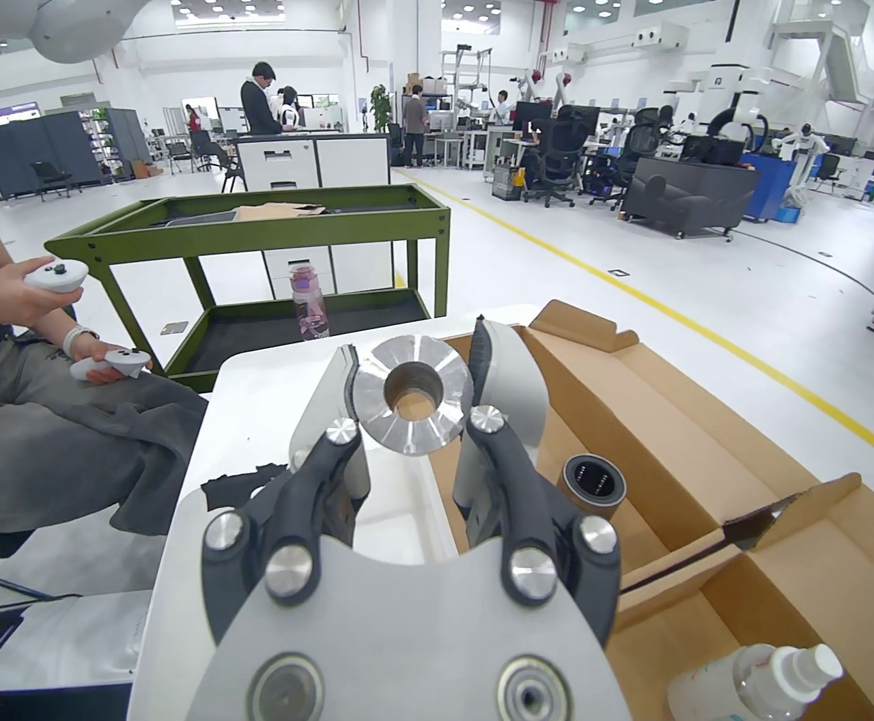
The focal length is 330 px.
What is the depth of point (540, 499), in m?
0.070
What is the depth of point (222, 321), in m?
1.011
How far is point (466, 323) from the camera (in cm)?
60.7
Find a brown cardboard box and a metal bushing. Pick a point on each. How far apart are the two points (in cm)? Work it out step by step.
Brown cardboard box: pixel (705, 479), depth ≈ 29.3 cm
Metal bushing: pixel (596, 487), depth ≈ 29.0 cm
Gap in the image plane ≈ 11.3 cm
Depth gap = 29.3 - 29.0 = 0.3 cm
Total distance = √(gap in the image plane² + depth gap²) = √(11.3² + 0.3²) = 11.3 cm
